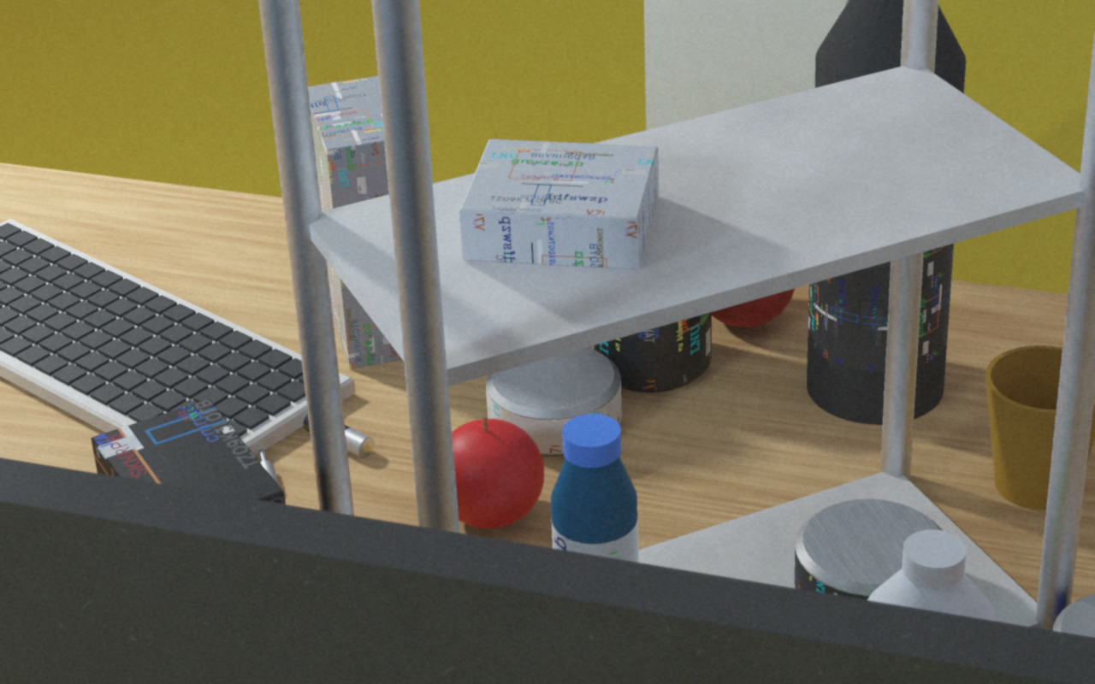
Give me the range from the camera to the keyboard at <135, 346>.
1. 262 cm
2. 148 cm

2

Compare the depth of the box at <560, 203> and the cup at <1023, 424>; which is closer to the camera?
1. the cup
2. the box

2

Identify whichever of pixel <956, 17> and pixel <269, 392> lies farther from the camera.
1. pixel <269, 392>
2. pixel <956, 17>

2

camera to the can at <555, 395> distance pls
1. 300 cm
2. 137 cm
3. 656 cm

2

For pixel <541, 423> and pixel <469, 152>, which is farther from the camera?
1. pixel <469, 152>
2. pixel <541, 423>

1

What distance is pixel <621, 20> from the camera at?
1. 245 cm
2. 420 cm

2

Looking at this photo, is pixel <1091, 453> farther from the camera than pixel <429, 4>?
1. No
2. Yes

1

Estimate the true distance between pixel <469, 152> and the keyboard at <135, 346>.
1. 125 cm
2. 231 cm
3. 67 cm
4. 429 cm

2

